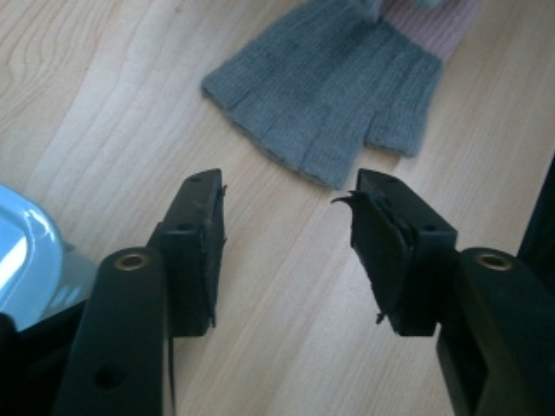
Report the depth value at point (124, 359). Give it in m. Looks like 0.05 metres.
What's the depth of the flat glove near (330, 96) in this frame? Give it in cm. Depth: 21 centimetres.
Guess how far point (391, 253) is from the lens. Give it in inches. It's about 3 inches away.
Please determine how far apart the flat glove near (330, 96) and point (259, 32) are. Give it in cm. It comes to 6 centimetres.
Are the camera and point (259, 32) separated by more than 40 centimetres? No.
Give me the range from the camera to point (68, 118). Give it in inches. Looks like 7 inches.
